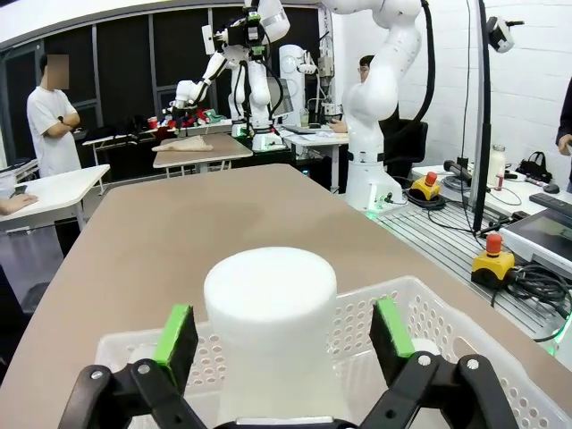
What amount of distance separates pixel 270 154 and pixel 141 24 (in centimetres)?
384.7

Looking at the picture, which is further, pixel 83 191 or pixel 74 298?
pixel 83 191

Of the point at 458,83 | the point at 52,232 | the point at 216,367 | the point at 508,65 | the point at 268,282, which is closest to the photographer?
the point at 268,282

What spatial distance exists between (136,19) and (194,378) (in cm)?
540.1

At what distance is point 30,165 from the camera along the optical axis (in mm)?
3076

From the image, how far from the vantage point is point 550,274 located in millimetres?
559

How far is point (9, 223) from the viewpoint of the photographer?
0.841 meters

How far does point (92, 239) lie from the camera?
579mm

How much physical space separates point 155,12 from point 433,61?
4819mm

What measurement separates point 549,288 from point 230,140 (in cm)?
223.8

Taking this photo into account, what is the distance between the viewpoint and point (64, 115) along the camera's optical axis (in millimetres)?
1987

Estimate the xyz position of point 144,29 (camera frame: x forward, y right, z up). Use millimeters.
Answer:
(4062, -2179, 2958)

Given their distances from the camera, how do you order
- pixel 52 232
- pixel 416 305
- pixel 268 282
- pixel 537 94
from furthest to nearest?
pixel 52 232, pixel 537 94, pixel 416 305, pixel 268 282

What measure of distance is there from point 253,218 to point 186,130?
3.464m

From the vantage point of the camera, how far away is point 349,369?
11.01 inches

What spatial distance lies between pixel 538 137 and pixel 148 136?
4308 mm

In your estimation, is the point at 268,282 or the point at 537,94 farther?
the point at 537,94

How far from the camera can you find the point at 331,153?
218.7 centimetres

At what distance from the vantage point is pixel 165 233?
1.937ft

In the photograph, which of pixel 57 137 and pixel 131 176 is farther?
pixel 131 176

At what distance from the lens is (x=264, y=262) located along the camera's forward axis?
0.130 meters

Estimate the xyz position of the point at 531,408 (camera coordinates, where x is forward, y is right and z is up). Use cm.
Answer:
(14.3, 16.6, -12.7)

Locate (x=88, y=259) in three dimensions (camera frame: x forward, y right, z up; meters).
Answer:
(0.498, -0.350, -0.070)
